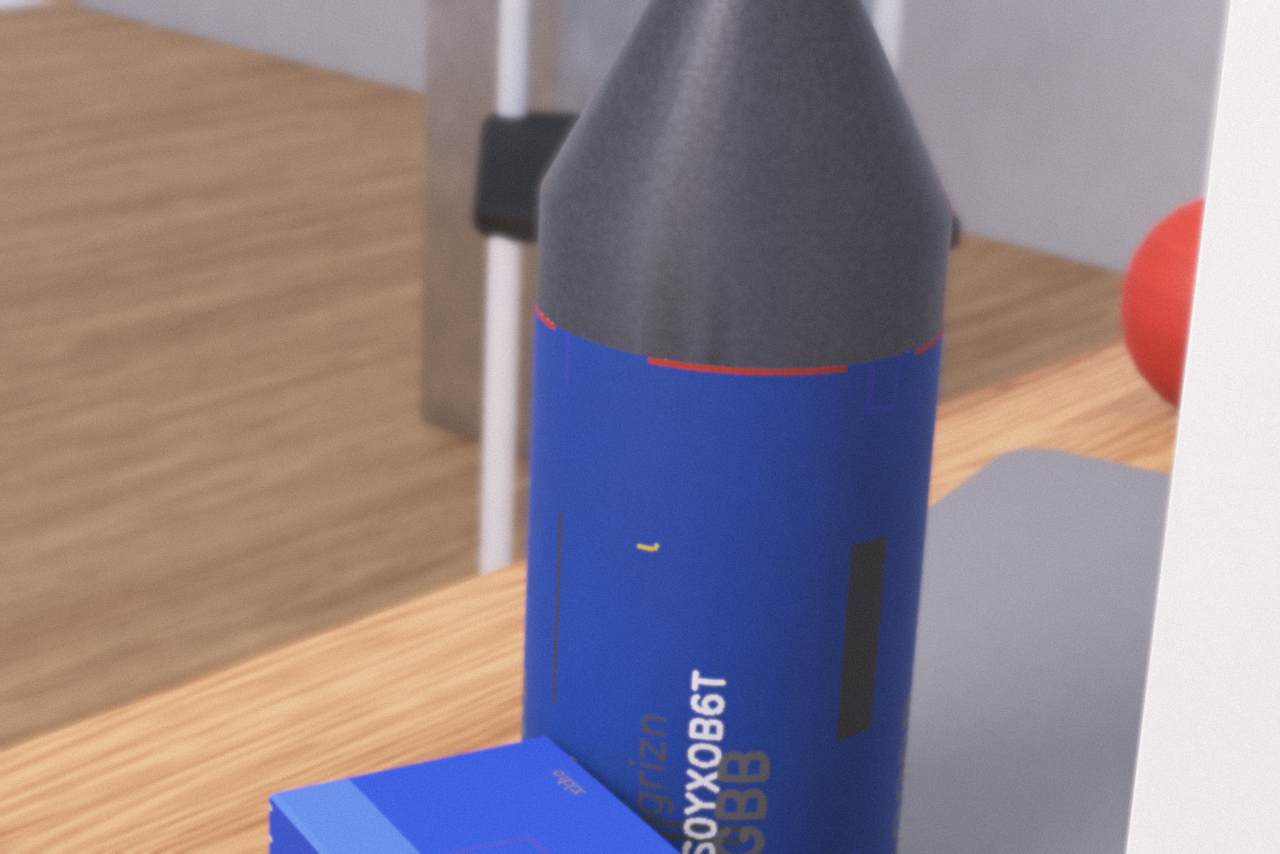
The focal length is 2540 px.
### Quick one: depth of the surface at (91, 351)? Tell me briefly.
3277 mm.

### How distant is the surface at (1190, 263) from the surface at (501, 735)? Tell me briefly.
That's roughly 247 mm.

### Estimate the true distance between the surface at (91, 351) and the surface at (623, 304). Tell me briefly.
roughly 3012 mm

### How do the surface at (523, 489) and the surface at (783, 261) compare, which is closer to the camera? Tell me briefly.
The surface at (783, 261).

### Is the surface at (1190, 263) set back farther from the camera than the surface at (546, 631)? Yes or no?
yes

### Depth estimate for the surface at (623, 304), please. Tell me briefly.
351 mm or so.

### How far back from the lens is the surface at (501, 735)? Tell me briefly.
464 mm or so.

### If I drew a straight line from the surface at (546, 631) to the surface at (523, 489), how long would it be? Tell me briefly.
Roughly 2499 mm in a straight line.

